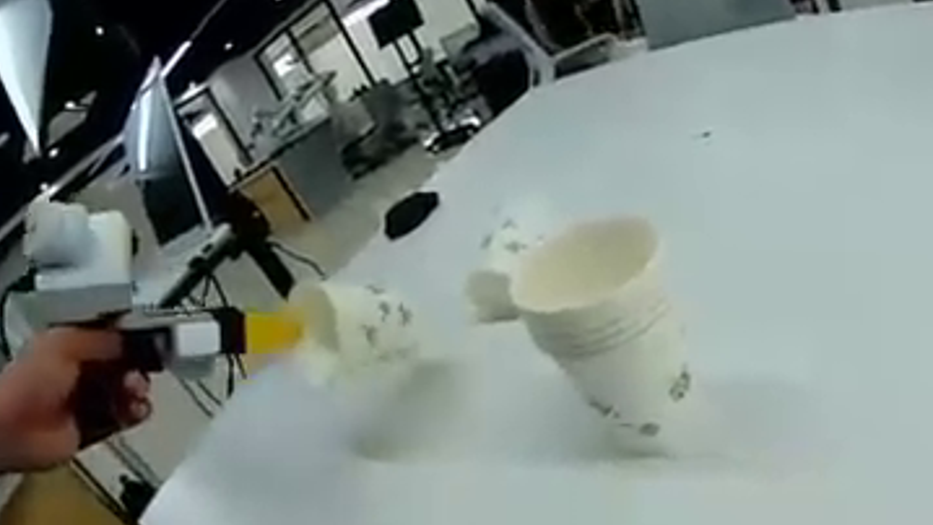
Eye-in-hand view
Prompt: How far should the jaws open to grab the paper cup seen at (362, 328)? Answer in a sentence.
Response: The paper cup seen at (362, 328) is approximately 5.7 cm in width.

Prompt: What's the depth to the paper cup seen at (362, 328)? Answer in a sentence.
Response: Looking through the camera, the paper cup seen at (362, 328) is about 34.7 cm away.

